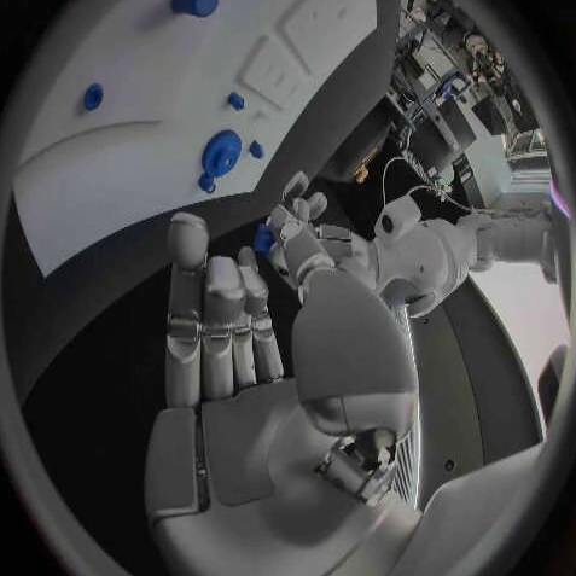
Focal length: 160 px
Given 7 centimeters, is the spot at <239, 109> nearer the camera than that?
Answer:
Nope
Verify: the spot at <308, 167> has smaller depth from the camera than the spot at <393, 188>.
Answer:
Yep
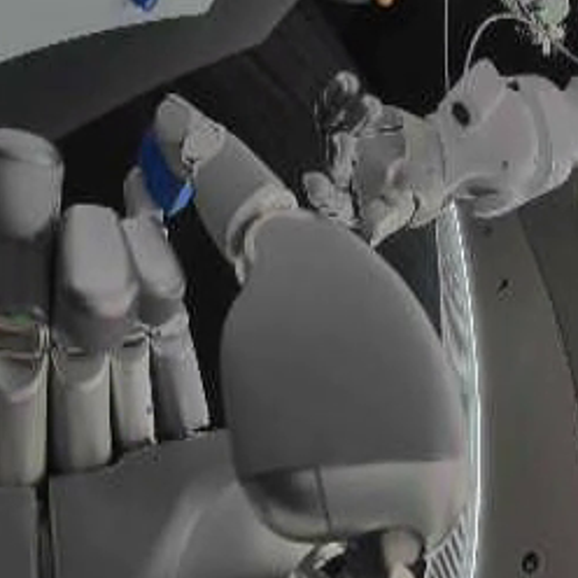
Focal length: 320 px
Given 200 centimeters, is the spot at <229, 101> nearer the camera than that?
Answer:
Yep
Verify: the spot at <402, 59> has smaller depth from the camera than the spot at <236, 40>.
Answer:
Nope
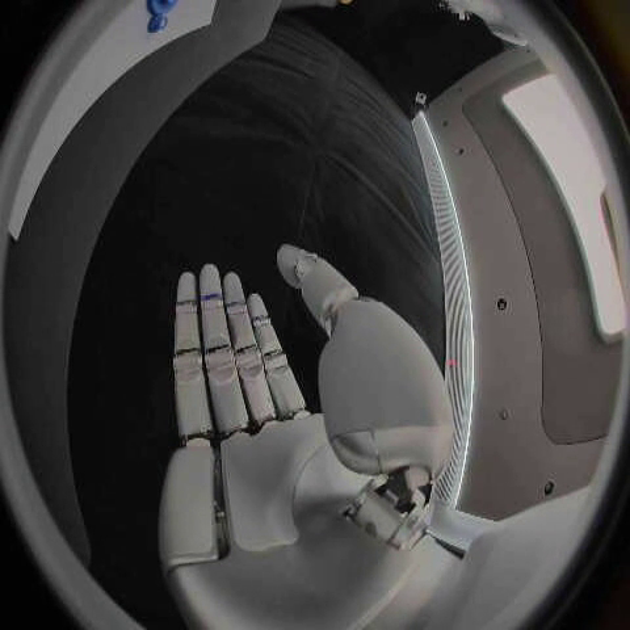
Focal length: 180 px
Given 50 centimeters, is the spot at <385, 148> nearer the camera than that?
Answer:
Nope
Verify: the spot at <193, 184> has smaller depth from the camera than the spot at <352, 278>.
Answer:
Yep
